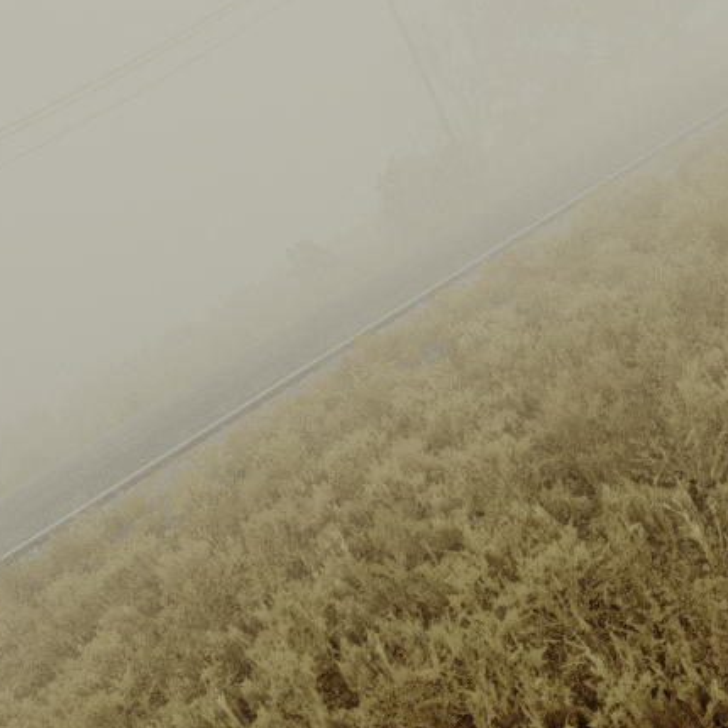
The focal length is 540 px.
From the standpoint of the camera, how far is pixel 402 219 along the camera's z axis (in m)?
27.3

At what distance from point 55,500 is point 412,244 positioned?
15.8 m

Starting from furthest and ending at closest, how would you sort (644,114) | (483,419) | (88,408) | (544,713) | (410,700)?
(88,408), (644,114), (483,419), (410,700), (544,713)

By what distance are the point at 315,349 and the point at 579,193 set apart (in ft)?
24.8

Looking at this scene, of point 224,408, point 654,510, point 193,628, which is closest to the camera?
point 654,510

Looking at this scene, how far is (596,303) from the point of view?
21.2 feet

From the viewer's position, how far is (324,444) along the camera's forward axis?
714 cm

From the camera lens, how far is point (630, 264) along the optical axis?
23.8 ft

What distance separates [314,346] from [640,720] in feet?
35.9

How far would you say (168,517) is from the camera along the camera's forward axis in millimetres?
7614

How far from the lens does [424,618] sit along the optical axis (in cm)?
375

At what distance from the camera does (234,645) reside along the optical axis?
419 centimetres

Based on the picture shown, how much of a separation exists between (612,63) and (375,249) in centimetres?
1761

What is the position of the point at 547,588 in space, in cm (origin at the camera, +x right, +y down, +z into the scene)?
(109, 134, 311)

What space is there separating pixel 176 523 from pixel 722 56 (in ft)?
105

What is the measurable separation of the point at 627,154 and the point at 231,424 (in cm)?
1260

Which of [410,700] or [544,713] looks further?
[410,700]

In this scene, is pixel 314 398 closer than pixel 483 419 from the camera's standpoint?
No

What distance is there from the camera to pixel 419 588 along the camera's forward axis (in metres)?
3.64

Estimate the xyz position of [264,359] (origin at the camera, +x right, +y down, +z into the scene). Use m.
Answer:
(-2.59, -0.05, 14.14)

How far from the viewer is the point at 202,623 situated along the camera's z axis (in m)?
4.51

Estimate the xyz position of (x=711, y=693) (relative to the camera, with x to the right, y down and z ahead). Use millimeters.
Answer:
(1442, 1371, 2150)

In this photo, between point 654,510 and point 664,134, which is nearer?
point 654,510
